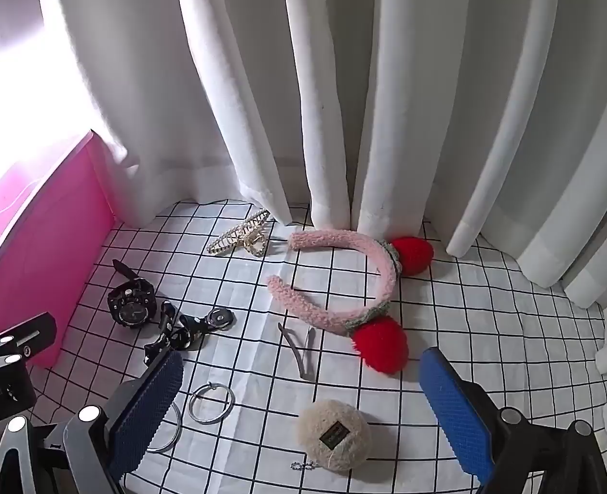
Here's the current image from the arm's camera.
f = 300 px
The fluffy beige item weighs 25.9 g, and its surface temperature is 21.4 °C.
Work out how far the spot at x=444, y=303 is from the grid-patterned cloth @ x=467, y=332. Tell me briefly.
Answer:
About 5.0 cm.
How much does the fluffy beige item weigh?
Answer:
The fluffy beige item weighs 25.9 g.
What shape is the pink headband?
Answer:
The pink headband is U-shaped.
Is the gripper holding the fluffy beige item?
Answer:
No, it isn't.
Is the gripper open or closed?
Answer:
It is open.
